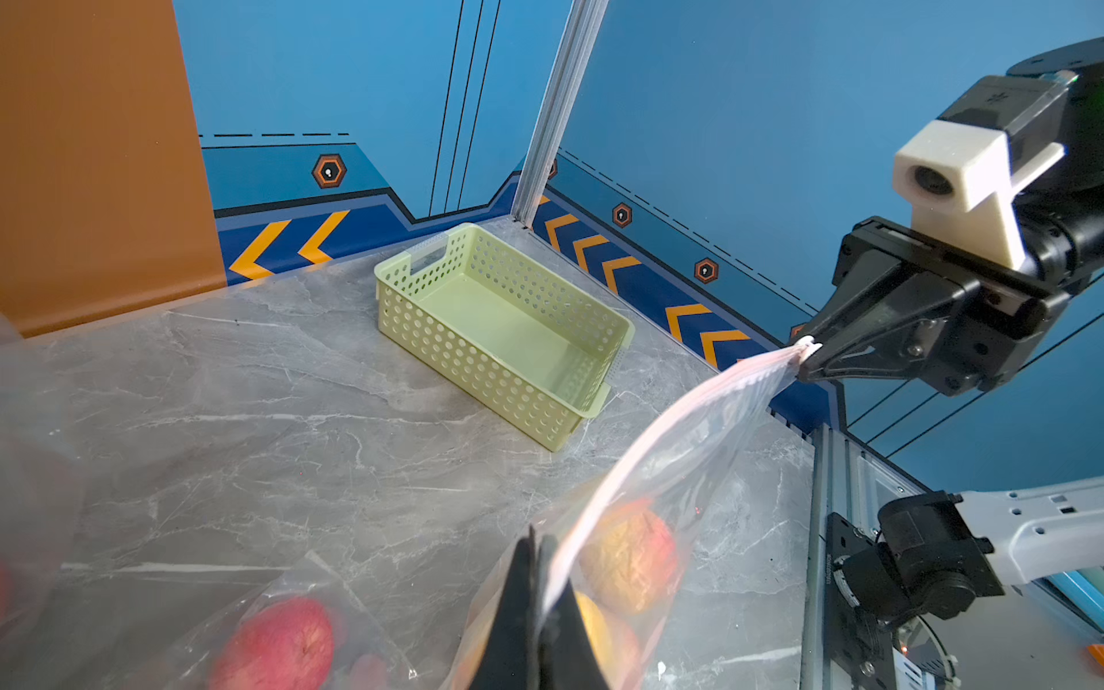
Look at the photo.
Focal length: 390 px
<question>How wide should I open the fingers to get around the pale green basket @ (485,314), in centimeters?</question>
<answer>Probably around 30 cm.</answer>
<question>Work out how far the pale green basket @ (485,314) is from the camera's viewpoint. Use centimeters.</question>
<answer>Depth: 59 cm.</answer>
